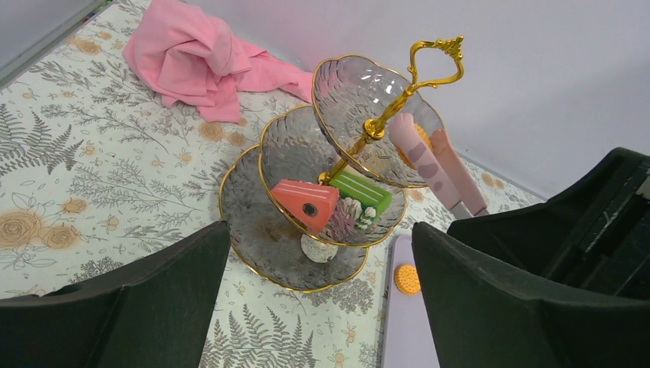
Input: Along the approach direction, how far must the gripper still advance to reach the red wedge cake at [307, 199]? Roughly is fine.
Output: 13 cm.
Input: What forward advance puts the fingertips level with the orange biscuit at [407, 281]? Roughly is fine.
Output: 14 cm.
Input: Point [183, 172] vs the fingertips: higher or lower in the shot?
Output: Higher.
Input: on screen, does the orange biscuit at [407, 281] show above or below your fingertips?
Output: Below.
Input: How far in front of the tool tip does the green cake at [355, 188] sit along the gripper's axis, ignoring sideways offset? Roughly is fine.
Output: 17 cm.
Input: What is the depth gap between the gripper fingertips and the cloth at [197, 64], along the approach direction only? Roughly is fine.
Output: 37 cm.
